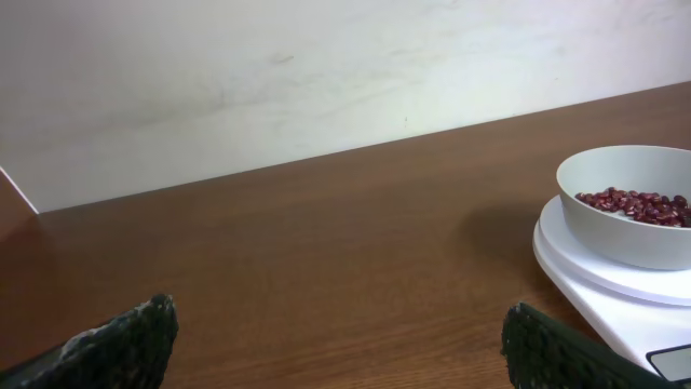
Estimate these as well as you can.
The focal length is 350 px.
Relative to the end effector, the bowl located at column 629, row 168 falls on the right.
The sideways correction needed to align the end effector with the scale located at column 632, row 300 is 19.9 centimeters right.
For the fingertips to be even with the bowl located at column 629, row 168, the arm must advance 21.1 centimeters.
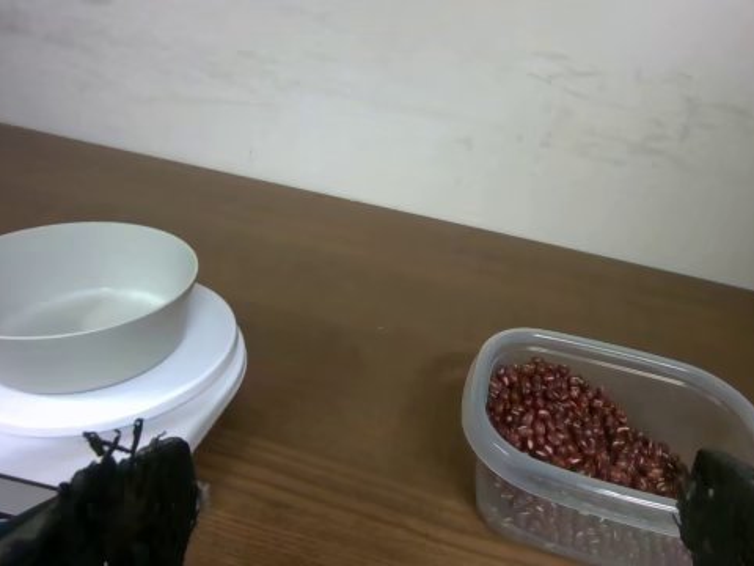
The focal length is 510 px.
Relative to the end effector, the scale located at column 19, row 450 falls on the left.
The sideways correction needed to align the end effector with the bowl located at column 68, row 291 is 23.8 centimeters left.
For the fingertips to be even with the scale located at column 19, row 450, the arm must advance 11.5 centimeters.
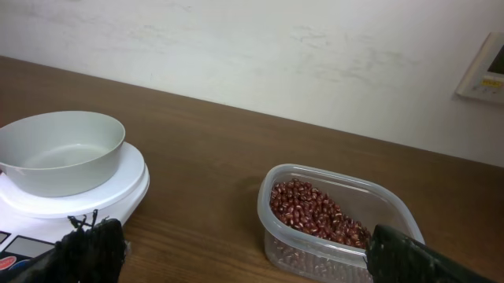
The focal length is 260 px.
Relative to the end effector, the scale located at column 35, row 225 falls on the left.
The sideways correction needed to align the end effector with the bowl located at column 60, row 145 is 23.8 centimeters left.
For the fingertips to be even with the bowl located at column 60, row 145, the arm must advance 21.1 centimeters.
